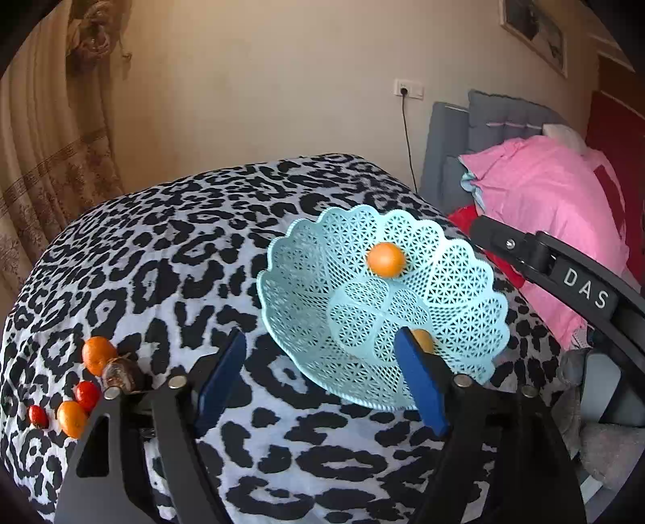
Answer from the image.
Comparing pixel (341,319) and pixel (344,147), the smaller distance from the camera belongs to pixel (341,319).
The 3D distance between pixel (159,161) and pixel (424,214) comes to 121.3 centimetres.
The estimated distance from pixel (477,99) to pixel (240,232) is 132.7 centimetres.
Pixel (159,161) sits 96.0 centimetres from the camera.
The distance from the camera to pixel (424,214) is 36.3 centimetres.
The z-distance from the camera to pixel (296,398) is 17.2 centimetres.
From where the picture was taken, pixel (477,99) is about 85.1 centimetres away.
